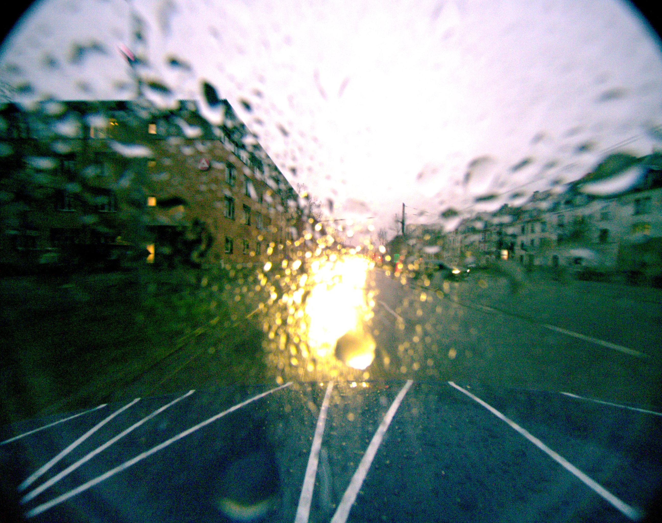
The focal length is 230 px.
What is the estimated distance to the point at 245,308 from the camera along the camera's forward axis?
7.27m

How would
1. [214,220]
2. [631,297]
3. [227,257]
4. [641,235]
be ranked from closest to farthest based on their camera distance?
[631,297], [214,220], [227,257], [641,235]

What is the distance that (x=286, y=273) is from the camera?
19.2 meters

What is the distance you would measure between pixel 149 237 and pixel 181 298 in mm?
16576

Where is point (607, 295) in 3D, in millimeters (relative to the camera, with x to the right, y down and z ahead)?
(12431, 1405, 10512)

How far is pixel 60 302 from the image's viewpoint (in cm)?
662

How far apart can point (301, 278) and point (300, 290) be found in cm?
629

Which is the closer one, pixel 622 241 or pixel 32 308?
pixel 32 308

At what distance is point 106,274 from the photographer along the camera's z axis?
14.9 m

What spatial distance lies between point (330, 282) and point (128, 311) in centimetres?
1111

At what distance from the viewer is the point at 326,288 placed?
15.5 meters

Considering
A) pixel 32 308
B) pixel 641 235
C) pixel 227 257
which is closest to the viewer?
pixel 32 308

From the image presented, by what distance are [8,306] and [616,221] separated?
2264 inches

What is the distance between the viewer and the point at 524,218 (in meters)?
51.6

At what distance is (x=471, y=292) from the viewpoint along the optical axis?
1138 cm

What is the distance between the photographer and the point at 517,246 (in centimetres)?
5361

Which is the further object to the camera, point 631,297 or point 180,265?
point 180,265

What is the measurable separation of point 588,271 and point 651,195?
487 inches

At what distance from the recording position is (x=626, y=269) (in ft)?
106

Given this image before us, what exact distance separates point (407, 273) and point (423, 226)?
6.45 metres

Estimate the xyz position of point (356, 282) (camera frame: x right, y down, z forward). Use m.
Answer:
(1.59, 1.20, 15.57)

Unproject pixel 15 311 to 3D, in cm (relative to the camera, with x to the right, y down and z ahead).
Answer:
(-760, 114, 558)

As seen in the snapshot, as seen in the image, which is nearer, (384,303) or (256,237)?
(384,303)
